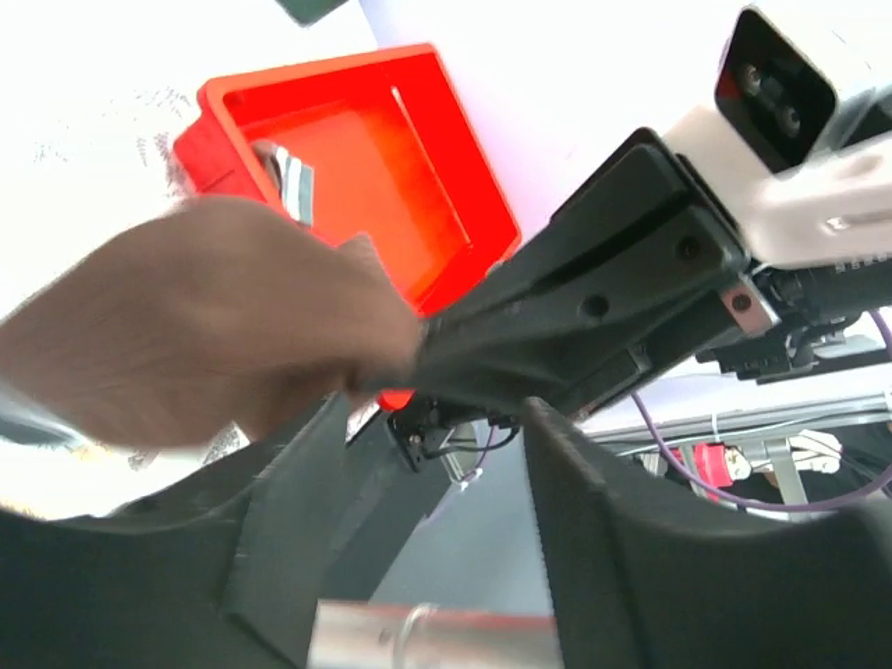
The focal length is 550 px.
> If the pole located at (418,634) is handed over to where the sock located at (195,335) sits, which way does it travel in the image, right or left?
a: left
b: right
a
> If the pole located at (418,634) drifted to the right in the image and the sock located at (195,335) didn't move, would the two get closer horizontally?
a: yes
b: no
b
